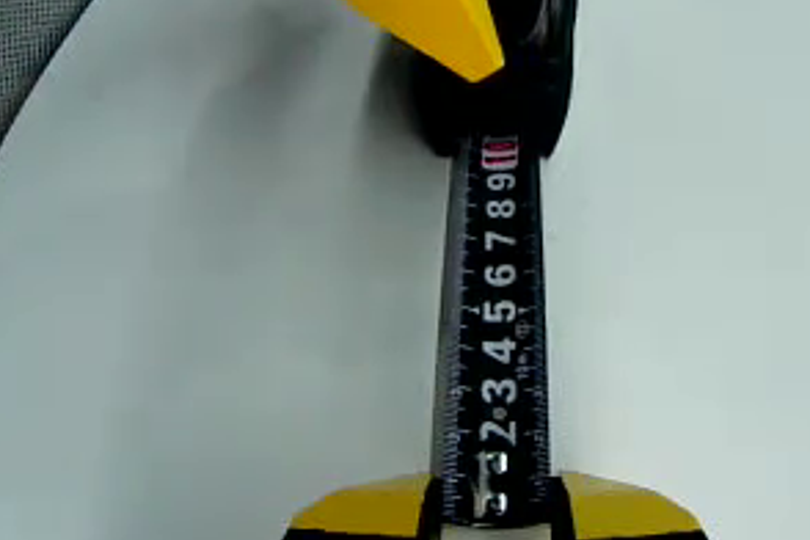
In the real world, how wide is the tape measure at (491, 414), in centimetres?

2.4 centimetres

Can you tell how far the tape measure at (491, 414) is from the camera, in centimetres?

12.0 centimetres

